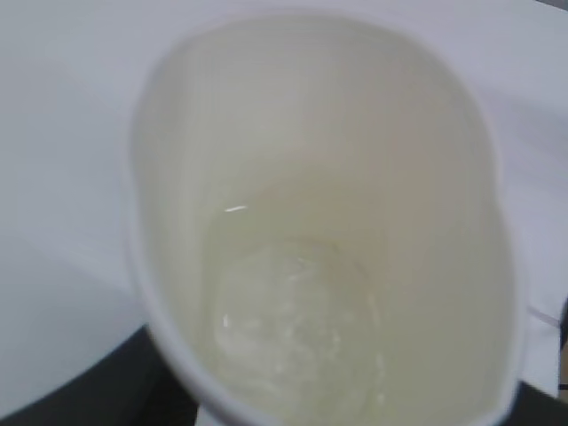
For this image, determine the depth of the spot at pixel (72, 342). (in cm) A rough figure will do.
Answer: Looks like 23 centimetres.
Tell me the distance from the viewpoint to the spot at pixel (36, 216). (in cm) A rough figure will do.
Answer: It's 27 centimetres away.
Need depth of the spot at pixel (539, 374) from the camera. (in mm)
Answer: I'd say 241 millimetres.
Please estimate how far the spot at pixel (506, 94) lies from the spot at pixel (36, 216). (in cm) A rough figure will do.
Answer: About 40 centimetres apart.
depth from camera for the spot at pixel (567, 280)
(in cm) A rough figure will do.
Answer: Close to 28 centimetres.
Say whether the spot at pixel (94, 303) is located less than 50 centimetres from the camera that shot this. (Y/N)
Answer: Y.
